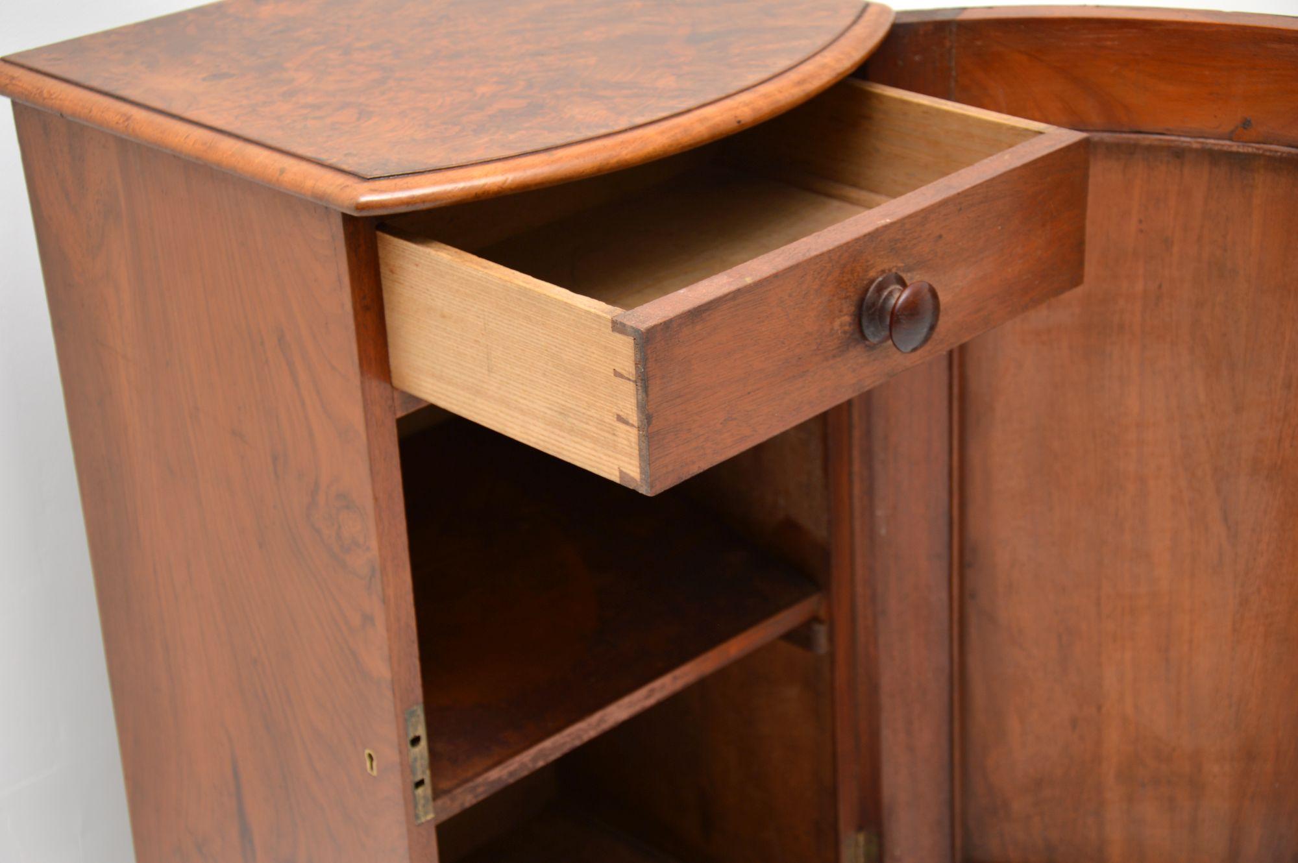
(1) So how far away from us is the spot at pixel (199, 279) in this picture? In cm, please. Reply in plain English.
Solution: The estimated depth of the spot at pixel (199, 279) from the camera is 139.0 cm.
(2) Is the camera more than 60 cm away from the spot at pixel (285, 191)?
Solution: yes
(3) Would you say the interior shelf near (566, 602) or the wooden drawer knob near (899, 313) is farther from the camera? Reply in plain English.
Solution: Looking at the interior shelf near (566, 602) and the wooden drawer knob near (899, 313), the one further back is the interior shelf.
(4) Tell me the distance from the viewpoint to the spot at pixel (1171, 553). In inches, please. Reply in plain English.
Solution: The spot at pixel (1171, 553) lies at roughly 64.6 in from the camera.
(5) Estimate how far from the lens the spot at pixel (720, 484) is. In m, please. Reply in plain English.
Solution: The spot at pixel (720, 484) is at a depth of 1.752 m.
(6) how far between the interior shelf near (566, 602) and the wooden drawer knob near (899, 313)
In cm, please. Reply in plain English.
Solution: The Euclidean distance from the interior shelf near (566, 602) to the wooden drawer knob near (899, 313) measures 40.4 cm.
